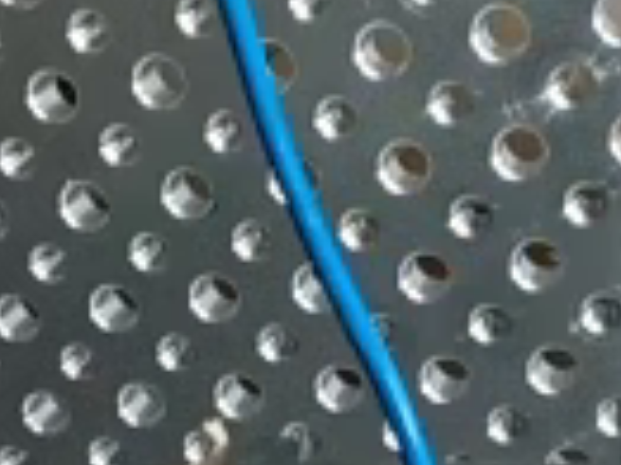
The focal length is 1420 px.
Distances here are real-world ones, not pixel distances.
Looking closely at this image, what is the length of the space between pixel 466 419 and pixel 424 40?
0.070 meters

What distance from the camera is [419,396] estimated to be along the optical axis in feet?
0.845

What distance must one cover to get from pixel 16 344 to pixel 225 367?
41 mm

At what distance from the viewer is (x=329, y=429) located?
26.5cm

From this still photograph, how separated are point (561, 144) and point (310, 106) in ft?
0.142

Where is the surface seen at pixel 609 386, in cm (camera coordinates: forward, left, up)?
(24.7, -5.3, -2.7)

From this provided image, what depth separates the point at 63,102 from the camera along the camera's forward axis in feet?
0.859

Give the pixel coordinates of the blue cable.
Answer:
(286, 139)

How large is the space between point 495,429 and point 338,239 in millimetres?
46

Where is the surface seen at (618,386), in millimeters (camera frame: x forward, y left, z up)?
(247, -54, -27)

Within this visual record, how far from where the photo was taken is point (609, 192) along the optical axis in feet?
0.774

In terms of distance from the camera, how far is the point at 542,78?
9.14 inches

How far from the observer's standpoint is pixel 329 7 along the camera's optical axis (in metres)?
0.239

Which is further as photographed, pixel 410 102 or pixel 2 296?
pixel 2 296

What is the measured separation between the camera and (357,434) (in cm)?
26.4

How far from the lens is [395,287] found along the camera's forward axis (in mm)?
252
